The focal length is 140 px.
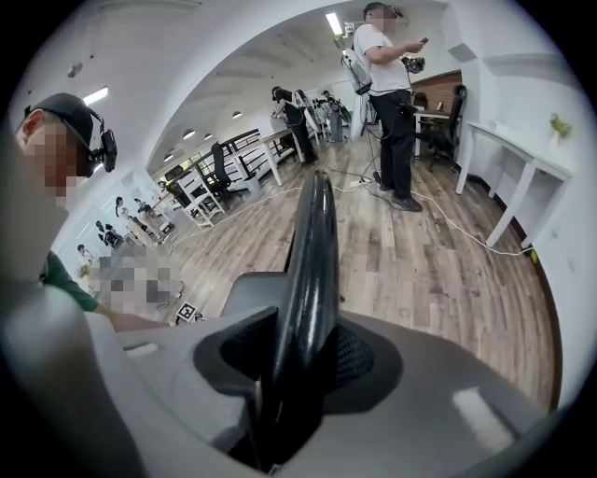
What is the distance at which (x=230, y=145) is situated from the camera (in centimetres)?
233.5

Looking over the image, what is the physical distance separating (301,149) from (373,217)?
218.0 centimetres

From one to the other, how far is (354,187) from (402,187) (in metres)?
0.62

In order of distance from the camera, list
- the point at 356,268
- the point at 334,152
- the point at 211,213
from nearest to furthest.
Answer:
the point at 356,268 → the point at 211,213 → the point at 334,152

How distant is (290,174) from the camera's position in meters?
2.64

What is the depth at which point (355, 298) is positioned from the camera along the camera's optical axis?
2.553 ft

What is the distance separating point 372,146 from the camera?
2.68m

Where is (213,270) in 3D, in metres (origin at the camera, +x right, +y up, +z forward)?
(-0.935, -0.348, 1.367)

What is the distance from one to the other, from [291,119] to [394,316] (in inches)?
116.46

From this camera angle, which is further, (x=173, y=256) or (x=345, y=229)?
(x=173, y=256)

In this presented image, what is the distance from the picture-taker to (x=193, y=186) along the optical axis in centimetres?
176.0

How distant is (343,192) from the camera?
5.245 ft

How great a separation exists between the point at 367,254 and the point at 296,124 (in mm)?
2466

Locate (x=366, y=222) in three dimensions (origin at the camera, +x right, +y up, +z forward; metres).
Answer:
(0.594, 0.139, 1.167)

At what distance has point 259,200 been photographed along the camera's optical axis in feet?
7.20

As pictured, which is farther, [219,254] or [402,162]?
[219,254]

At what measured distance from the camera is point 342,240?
111.5 cm
